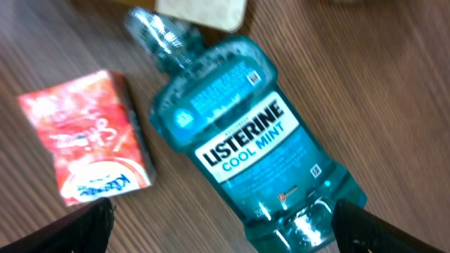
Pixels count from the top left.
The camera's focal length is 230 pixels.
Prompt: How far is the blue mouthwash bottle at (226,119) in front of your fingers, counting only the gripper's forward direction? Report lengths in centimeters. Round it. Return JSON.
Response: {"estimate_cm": 3}

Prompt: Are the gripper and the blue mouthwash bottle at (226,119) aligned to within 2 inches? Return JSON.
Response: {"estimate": true}

